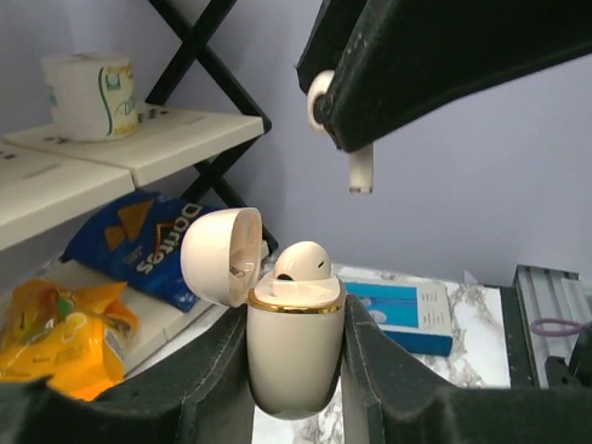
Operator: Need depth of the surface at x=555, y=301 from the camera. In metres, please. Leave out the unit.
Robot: 0.668
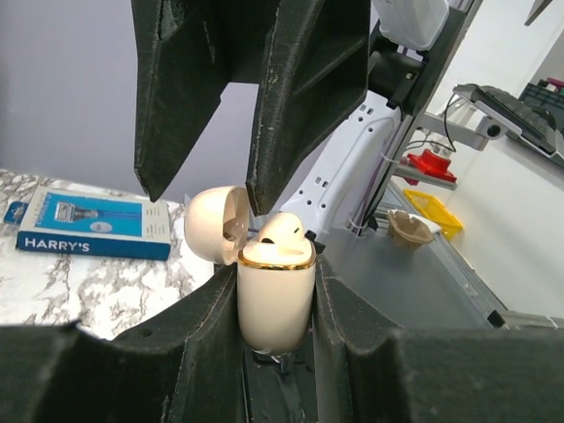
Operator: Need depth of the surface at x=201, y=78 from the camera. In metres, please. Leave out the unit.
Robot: 0.149
